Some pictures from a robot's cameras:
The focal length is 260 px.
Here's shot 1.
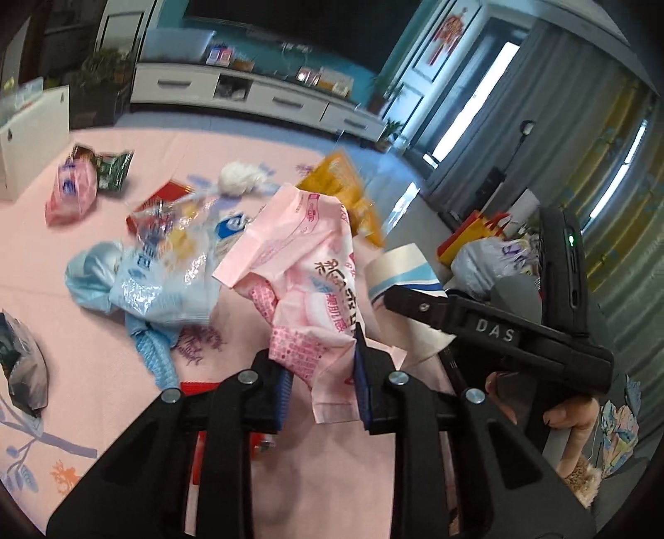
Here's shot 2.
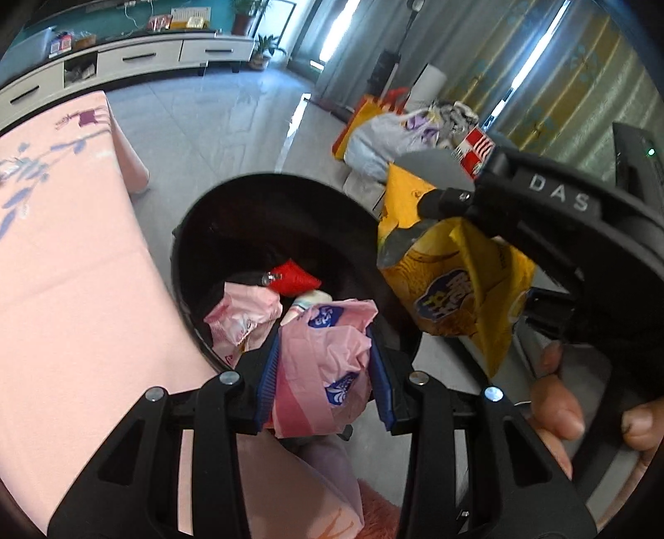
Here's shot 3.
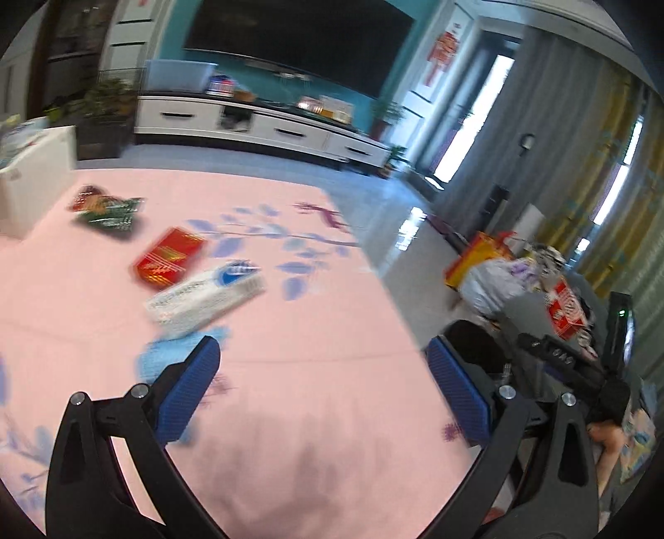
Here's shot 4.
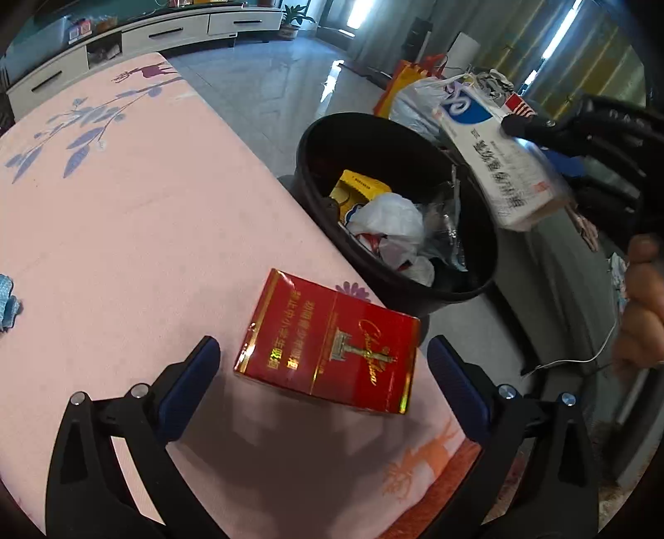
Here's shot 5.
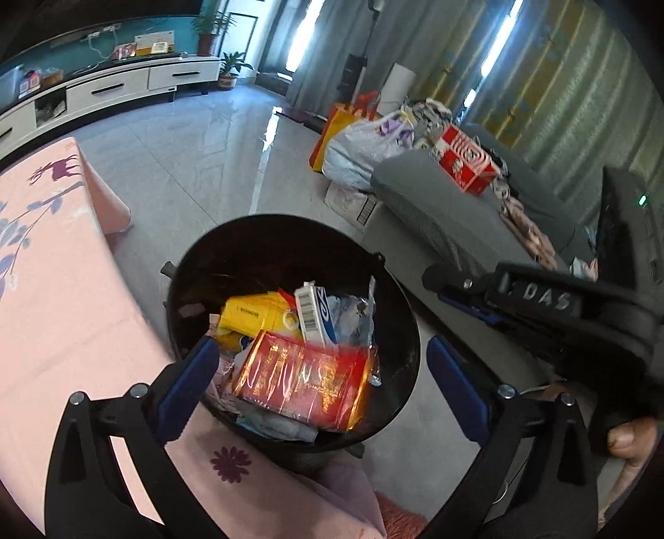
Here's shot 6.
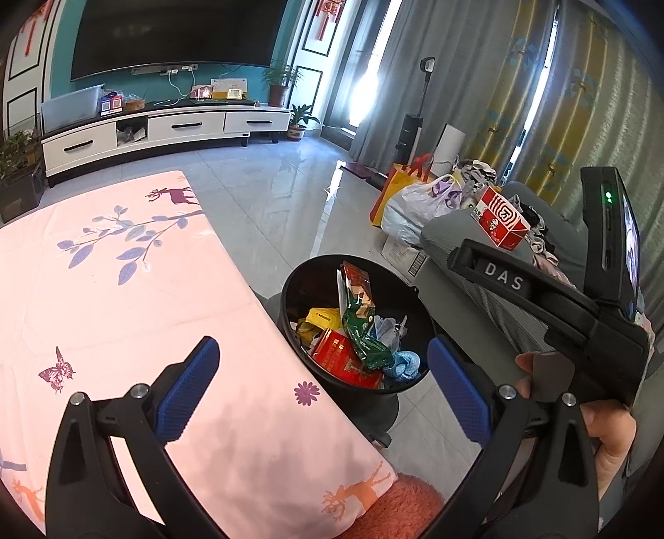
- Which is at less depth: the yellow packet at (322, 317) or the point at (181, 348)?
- the point at (181, 348)
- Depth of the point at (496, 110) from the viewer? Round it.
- 1.21 m
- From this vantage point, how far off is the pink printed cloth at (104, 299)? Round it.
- 0.23 m
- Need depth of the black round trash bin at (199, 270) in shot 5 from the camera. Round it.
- 0.21 m
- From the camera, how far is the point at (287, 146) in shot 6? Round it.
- 2.09 m
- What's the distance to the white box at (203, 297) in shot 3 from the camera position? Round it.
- 0.24 m
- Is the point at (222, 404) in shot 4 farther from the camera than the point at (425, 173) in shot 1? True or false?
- false
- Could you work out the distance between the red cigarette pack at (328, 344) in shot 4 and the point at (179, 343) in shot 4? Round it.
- 0.08 m
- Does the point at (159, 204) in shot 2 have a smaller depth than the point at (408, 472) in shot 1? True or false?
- false
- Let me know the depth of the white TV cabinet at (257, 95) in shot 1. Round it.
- 1.45 m
